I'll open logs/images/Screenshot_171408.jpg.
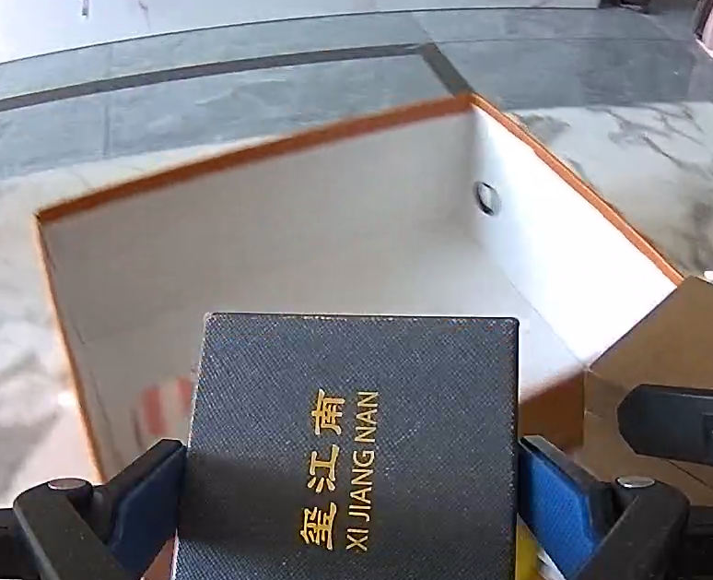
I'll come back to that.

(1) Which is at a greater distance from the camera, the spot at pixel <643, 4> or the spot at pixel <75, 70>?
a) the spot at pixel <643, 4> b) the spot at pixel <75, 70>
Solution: a
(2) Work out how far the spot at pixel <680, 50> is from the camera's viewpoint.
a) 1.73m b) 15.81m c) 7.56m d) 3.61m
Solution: a
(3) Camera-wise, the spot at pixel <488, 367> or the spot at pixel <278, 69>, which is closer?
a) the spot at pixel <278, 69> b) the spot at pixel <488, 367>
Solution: b
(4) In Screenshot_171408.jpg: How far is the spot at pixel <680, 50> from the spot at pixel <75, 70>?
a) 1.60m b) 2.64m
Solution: a
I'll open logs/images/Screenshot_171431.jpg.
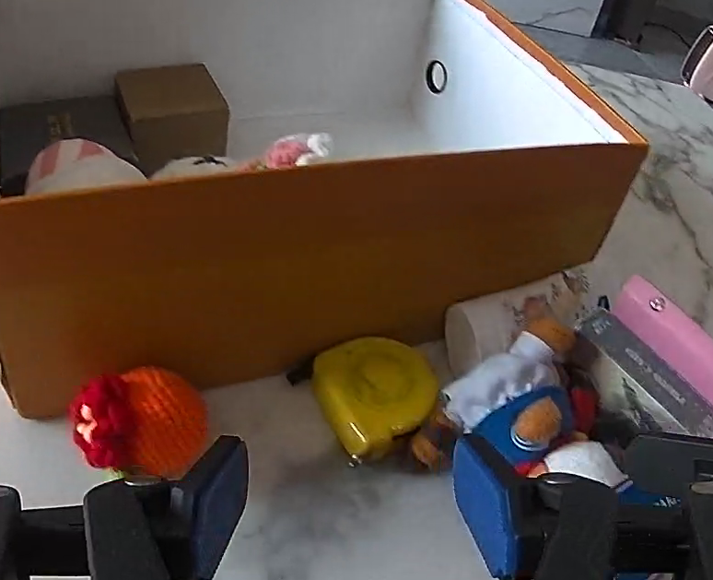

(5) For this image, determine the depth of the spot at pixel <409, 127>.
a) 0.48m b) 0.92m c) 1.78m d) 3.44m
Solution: a
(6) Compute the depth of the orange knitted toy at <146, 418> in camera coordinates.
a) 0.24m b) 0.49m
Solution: a
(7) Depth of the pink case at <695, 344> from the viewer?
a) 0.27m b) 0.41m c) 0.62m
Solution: a
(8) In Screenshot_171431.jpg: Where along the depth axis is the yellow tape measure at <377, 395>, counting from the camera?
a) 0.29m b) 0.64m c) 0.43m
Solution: a
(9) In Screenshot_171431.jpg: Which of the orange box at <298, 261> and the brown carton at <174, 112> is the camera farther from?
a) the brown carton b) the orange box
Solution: a
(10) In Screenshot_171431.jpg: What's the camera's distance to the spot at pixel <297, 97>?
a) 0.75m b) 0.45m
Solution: b
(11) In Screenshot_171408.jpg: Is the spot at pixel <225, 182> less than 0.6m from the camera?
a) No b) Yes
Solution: b
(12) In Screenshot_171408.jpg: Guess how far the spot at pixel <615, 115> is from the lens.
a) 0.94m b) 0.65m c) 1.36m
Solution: b
